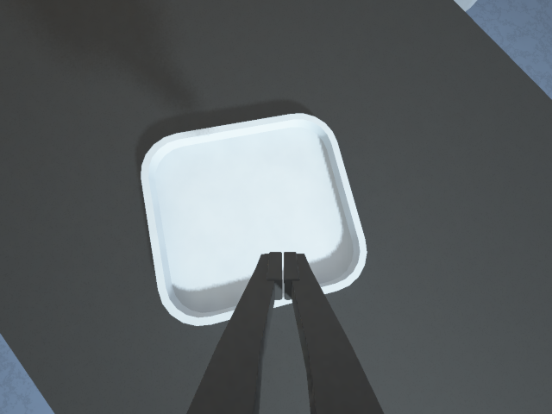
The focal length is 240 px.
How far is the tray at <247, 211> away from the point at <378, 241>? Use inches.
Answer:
6.0 inches
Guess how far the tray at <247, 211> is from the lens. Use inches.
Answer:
10.3 inches
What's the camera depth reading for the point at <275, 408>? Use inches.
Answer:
9.2 inches
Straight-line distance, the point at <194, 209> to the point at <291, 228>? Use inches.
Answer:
4.2 inches
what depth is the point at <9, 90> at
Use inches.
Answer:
10.4 inches
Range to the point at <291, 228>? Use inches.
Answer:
10.3 inches
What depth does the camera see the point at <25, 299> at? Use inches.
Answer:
9.1 inches
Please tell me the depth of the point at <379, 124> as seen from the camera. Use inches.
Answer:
11.7 inches
